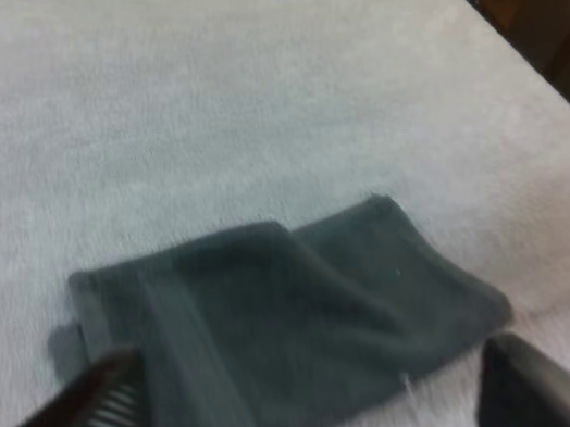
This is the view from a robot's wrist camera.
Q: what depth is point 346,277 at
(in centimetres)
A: roughly 45.2 centimetres
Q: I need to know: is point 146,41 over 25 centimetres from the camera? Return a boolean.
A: true
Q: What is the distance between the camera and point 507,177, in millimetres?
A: roughly 580 millimetres
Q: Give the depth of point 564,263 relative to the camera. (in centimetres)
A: roughly 52.0 centimetres
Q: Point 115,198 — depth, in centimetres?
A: roughly 45.2 centimetres
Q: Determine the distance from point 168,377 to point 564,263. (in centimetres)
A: roughly 32.5 centimetres
